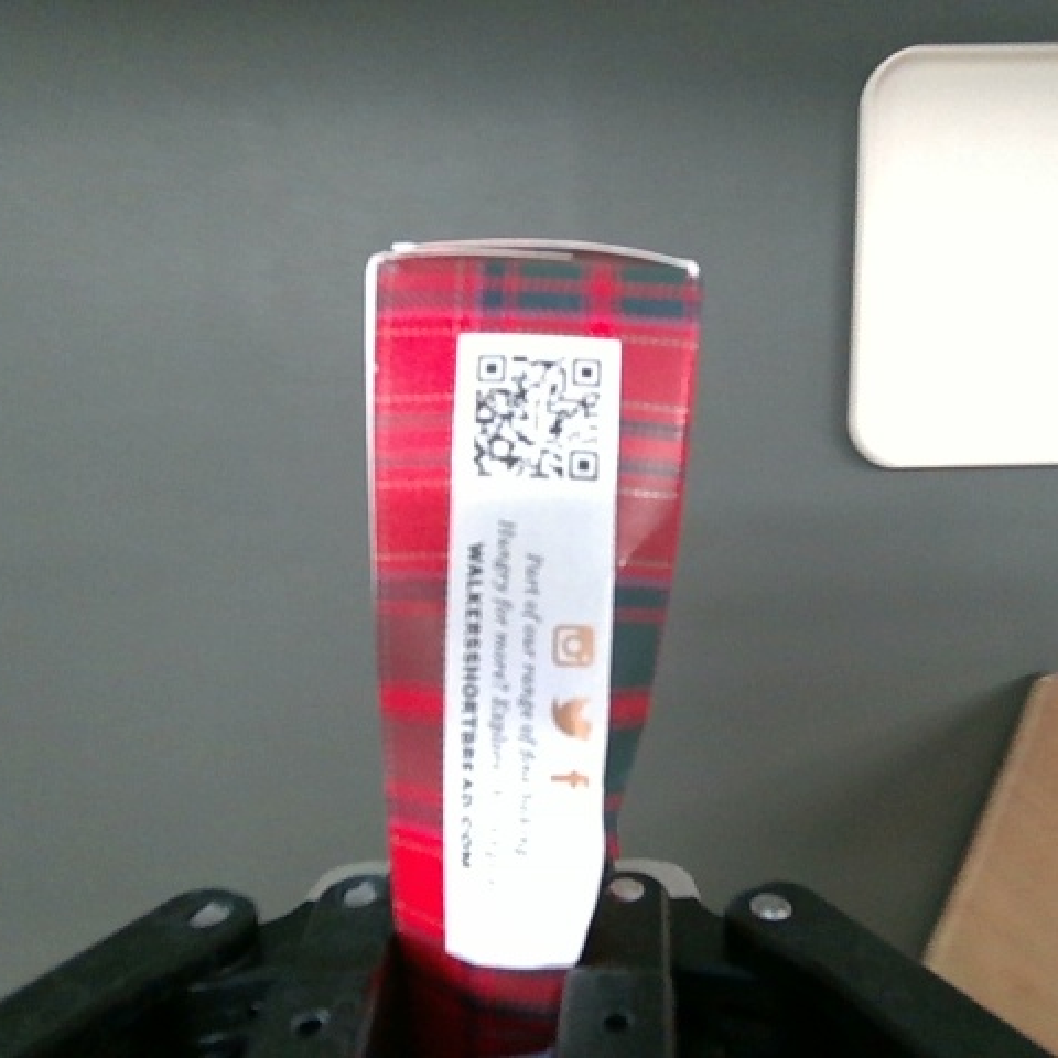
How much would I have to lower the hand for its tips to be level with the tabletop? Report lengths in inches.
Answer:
17.2
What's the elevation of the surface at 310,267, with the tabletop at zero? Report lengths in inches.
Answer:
0.0
